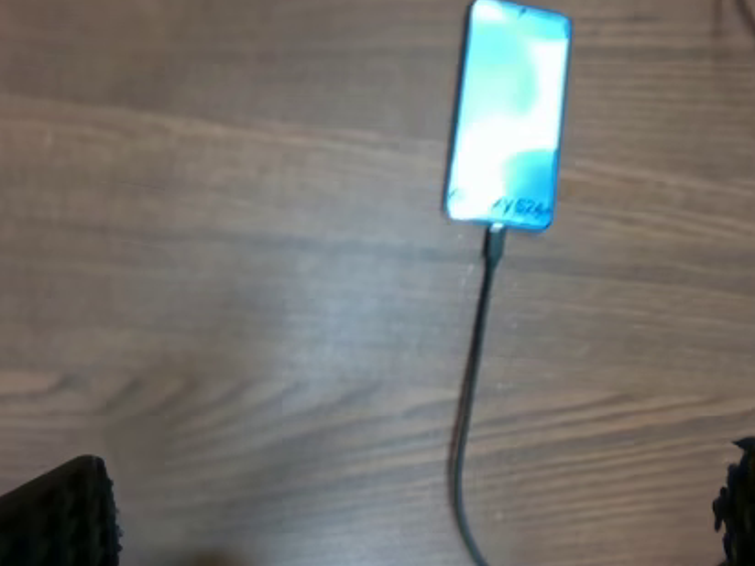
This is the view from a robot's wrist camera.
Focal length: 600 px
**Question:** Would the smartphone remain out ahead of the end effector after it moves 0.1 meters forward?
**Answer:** yes

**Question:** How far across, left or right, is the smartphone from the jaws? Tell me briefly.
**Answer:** Around 0.076 meters to the right.

